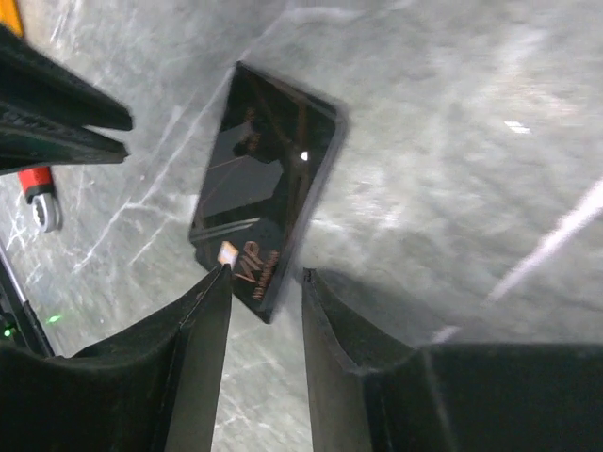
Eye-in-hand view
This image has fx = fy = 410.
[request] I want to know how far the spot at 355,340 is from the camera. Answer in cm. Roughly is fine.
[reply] It's 8 cm away.
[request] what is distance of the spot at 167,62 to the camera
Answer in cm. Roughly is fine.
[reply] About 19 cm.
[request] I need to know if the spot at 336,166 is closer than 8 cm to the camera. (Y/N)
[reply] N
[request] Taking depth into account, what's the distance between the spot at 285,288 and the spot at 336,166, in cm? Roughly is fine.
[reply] About 5 cm apart.
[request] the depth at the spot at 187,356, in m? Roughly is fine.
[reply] Approximately 0.08 m.
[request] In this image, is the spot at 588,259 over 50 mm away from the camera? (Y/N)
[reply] Y
